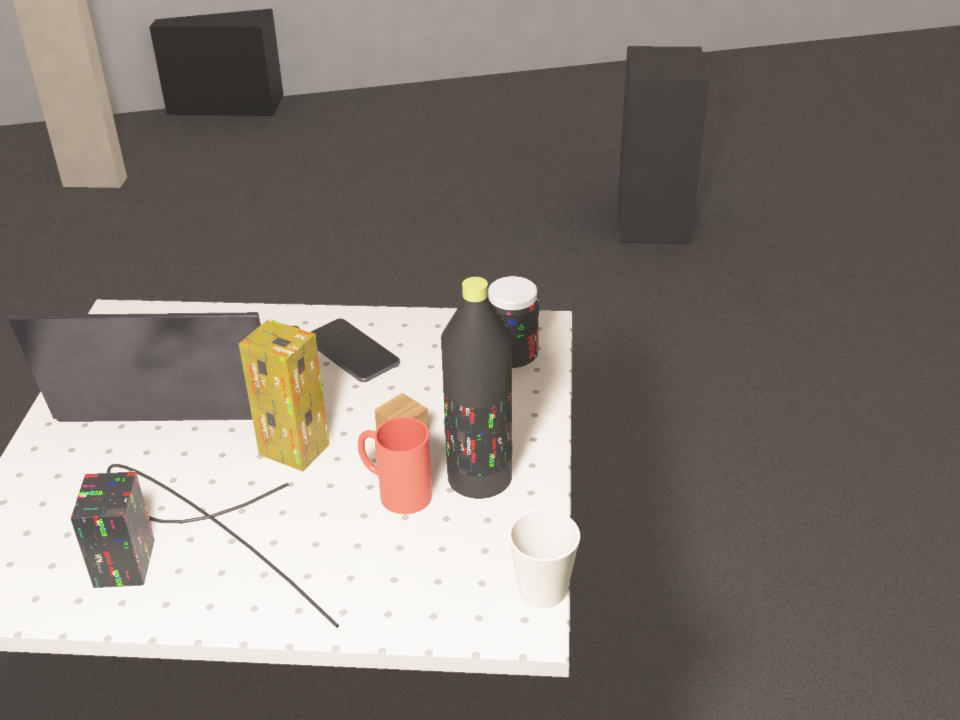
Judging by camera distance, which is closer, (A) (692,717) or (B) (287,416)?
(B) (287,416)

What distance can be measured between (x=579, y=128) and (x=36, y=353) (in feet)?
10.21

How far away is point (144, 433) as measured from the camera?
63.68 inches

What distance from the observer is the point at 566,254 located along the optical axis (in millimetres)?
3620

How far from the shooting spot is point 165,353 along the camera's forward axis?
1.53 metres

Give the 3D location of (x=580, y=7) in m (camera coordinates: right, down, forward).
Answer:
(0.418, -1.465, 4.696)

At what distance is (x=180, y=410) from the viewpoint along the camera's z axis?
1620 mm

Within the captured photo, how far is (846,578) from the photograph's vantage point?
2510mm

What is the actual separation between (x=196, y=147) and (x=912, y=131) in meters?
2.71

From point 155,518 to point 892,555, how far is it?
1757 mm

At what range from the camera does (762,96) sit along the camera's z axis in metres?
4.56

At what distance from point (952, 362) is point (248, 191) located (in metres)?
2.37

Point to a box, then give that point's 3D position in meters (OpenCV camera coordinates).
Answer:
(285,393), at (-0.253, 0.044, 1.469)

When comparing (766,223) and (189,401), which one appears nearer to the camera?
(189,401)

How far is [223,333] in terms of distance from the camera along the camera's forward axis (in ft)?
4.94

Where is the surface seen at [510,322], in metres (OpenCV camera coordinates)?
(0.045, -0.055, 1.667)

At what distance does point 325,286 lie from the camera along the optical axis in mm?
3496

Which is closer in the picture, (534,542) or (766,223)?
(534,542)
